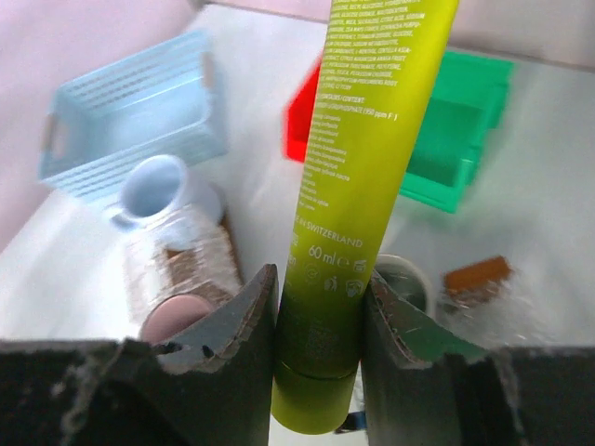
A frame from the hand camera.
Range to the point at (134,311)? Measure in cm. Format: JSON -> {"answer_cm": 43.2}
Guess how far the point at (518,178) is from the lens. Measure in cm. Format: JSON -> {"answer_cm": 45.5}
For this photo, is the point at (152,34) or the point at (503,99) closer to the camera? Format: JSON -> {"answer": "point at (503,99)"}
